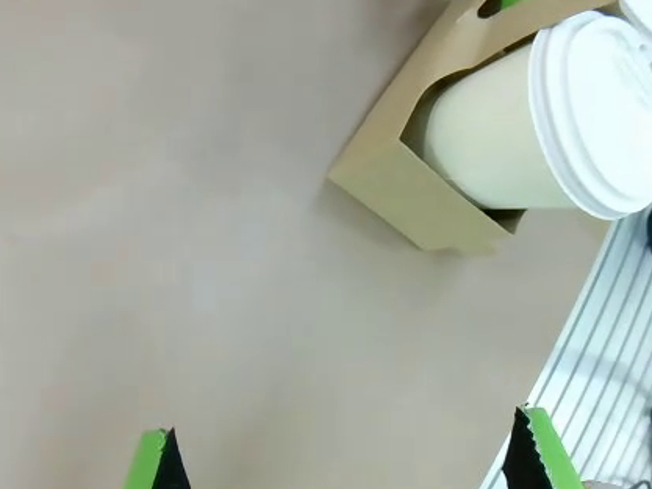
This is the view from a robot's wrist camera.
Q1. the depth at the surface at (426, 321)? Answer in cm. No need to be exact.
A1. About 37 centimeters

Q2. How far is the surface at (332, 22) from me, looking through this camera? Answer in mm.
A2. About 363 millimeters

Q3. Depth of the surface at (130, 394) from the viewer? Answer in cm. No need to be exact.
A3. About 29 centimeters

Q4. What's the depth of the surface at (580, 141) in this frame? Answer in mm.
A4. About 200 millimeters

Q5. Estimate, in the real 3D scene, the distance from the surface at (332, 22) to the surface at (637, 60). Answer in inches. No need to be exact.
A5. About 8 inches

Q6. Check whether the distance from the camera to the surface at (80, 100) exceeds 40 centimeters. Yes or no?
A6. No

